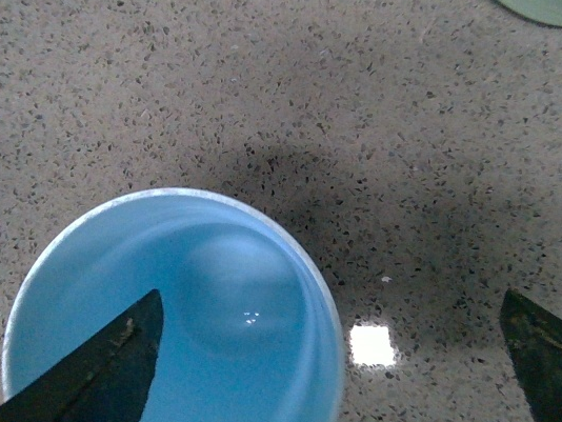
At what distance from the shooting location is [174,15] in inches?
7.12

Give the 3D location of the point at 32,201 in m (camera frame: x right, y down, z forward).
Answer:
(-0.106, -0.004, 0.179)

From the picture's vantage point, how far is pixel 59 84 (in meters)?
0.182

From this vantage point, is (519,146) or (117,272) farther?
(519,146)

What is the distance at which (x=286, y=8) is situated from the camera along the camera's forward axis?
178mm

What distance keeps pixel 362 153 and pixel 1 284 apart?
0.161 meters

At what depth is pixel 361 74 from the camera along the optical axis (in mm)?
174

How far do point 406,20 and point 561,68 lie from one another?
2.65 inches

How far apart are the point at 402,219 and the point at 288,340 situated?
66mm

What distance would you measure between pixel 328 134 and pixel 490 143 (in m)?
0.067

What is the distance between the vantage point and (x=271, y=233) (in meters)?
0.097

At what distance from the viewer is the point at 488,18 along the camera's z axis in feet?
0.568

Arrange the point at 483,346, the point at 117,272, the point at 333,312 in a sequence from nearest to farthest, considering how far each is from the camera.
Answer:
the point at 333,312, the point at 117,272, the point at 483,346

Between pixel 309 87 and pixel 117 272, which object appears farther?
pixel 309 87

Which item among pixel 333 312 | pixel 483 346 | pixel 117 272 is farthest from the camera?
pixel 483 346

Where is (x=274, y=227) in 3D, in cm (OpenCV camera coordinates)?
(-0.1, 0.4, 9.1)

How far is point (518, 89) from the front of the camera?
171 mm

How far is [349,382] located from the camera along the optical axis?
0.167 meters

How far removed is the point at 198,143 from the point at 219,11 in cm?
5.9

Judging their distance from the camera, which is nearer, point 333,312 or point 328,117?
point 333,312

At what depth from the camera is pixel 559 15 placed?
0.522ft

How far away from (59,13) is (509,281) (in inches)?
8.77

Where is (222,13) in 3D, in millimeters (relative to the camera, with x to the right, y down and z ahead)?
(-25, -85, 180)
